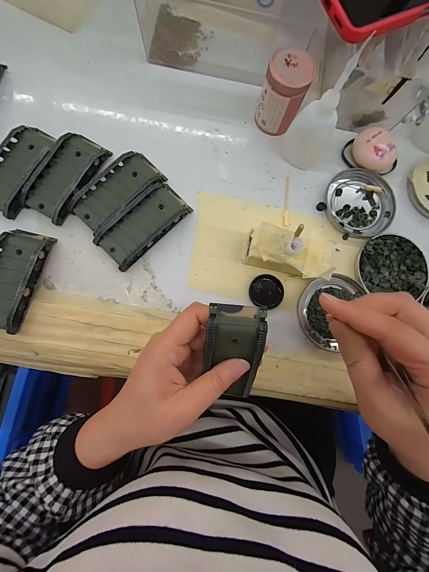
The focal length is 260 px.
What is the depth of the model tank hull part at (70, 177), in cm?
27.0
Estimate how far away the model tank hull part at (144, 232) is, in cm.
26.9
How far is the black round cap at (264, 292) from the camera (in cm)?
27.3
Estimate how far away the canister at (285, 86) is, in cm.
27.5
